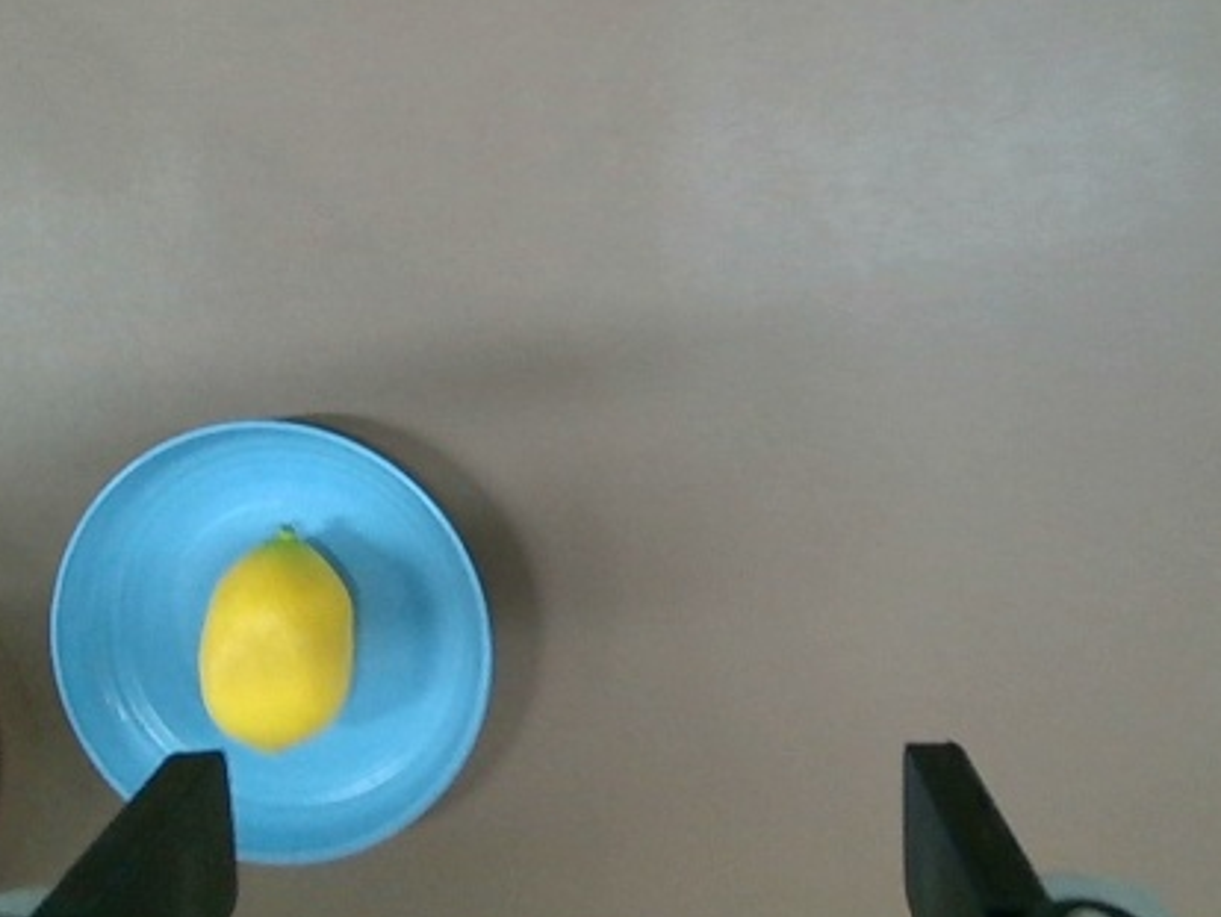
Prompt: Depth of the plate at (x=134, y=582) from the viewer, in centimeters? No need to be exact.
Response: Maybe 52 centimeters.

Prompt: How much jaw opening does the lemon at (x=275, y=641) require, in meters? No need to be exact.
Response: Best guess: 0.06 meters.

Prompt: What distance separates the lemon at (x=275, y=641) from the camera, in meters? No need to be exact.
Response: 0.46 meters from the camera.

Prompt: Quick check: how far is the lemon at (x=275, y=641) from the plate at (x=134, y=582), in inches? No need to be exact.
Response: Somewhere around 4 inches.

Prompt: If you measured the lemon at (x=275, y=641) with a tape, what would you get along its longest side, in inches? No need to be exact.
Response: around 3 inches

